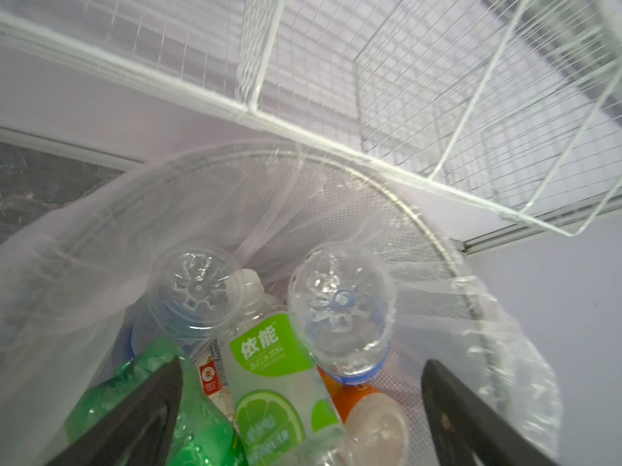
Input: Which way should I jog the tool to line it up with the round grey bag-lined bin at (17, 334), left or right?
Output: left
